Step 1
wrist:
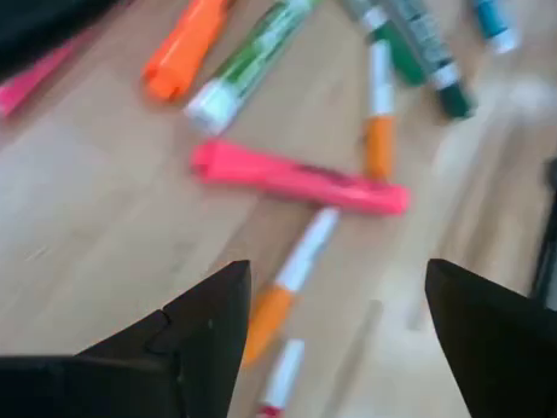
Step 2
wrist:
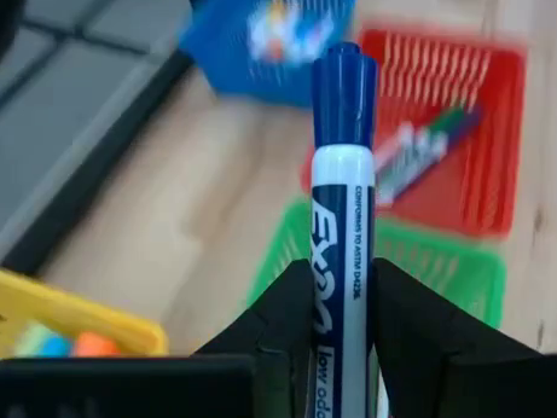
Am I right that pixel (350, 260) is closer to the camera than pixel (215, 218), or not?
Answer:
yes
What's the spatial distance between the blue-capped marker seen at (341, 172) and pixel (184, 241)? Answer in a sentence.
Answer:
The distance from the blue-capped marker seen at (341, 172) to pixel (184, 241) is 0.204 m.
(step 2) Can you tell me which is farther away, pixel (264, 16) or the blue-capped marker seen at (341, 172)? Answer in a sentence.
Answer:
Of pixel (264, 16) and the blue-capped marker seen at (341, 172), the one sitting further away is pixel (264, 16).
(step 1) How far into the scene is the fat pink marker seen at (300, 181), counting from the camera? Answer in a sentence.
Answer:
The fat pink marker seen at (300, 181) is at a depth of 0.188 m.
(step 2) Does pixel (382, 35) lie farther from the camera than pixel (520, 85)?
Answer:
yes
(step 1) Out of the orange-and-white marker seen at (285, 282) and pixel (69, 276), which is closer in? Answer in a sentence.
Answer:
In the depth comparison of the orange-and-white marker seen at (285, 282) and pixel (69, 276), the closer one is pixel (69, 276).
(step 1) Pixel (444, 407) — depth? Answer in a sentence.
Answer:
The distance from the camera to pixel (444, 407) is 0.236 m.
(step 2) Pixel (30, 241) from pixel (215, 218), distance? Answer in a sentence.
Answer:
distance from pixel (30, 241) to pixel (215, 218) is roughly 0.124 m
